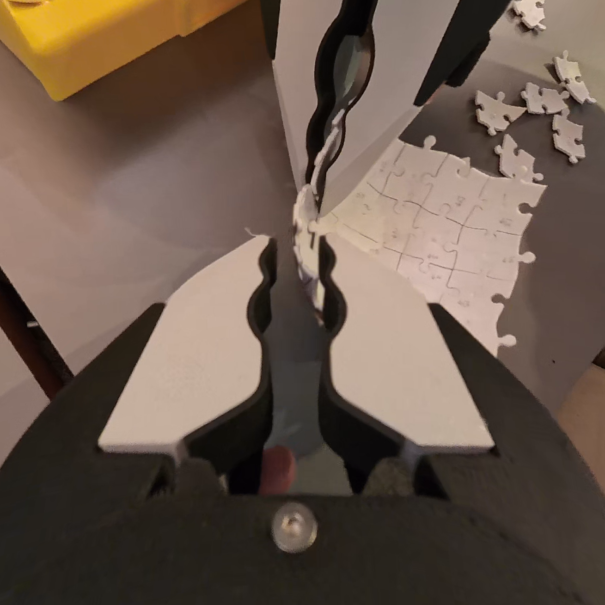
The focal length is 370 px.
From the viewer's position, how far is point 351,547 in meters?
0.050

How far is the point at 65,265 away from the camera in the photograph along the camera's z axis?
0.516 ft

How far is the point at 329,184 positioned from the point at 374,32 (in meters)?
0.057

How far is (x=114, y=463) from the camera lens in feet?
0.204

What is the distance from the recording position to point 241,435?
7.3 cm

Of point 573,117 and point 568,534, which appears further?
point 573,117

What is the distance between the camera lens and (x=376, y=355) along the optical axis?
8.1cm

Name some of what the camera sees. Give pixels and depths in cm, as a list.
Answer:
- yellow bin [122,36]: 13.1 cm

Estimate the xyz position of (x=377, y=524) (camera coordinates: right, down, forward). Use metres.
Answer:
(0.010, 0.029, 0.052)

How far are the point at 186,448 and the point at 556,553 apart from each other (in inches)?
2.18

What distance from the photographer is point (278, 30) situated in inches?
5.20

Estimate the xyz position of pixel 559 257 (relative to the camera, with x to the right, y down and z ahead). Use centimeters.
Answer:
(17.2, -3.2, 25.0)

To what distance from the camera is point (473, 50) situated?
123mm

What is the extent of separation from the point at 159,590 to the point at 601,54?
17.00 inches

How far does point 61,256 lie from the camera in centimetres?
15.7

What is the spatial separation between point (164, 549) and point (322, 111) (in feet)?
0.485
